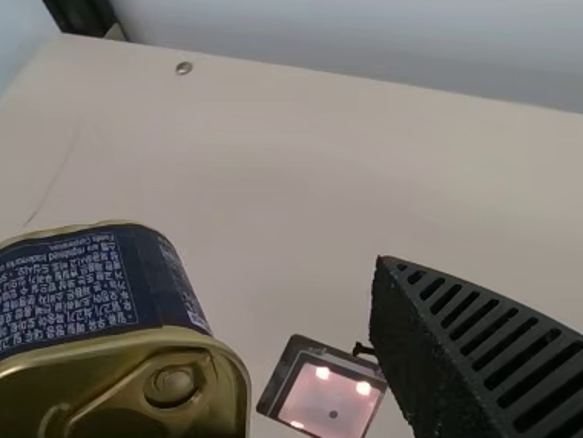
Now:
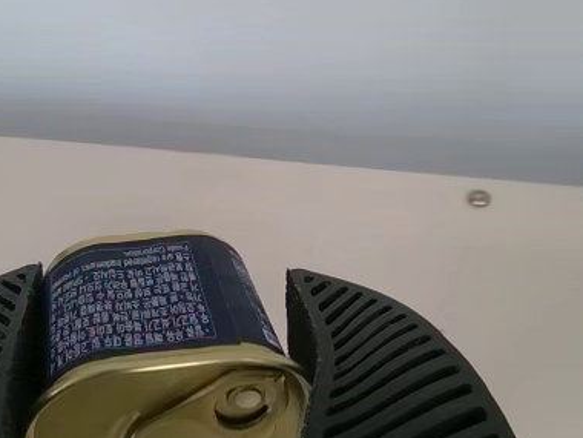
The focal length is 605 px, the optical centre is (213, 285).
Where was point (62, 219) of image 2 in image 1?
[328, 159]
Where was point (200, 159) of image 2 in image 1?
[498, 106]
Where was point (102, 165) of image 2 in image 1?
[375, 102]
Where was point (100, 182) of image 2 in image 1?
[373, 122]
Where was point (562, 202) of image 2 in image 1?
out of view
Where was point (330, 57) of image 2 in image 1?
out of view
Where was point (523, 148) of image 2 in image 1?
out of view
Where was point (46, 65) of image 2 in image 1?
out of view
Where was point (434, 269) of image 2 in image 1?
out of view
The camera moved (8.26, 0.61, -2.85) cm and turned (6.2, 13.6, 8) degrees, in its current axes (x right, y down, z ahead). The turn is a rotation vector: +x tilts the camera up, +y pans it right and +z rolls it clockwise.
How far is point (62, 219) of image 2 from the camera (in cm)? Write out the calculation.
Same point in image 1: (328, 159)
Lens distortion: small
With the camera's turn undone = (328, 159) rotated by (-6.2, -13.6, -8) degrees = (169, 223)
Disparity in x = 169 - 62 = 107 px
Pixels from centre = 169 - 213 = -44 px
Depth = (focal length * move right - pixels from centre * move ahead) / disparity = (605 * 8.26 - (-44) * (-2.85)) / 107 = (4997.3 - 125.4) / 107 = 4871.9 / 107 = 45.5 cm
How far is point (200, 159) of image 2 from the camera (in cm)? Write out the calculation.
Same point in image 1: (498, 106)
Lens distortion: small
With the camera's turn undone = (498, 106) rotated by (-6.2, -13.6, -8) degrees = (313, 161)
Disparity in x = 313 - 200 = 113 px
Pixels from centre = 313 - 213 = 100 px
Depth = (focal length * move right - pixels from centre * move ahead) / disparity = (605 * 8.26 - 100 * (-2.85)) / 113 = (4997.3 - (-285)) / 113 = 5282.3 / 113 = 46.7 cm
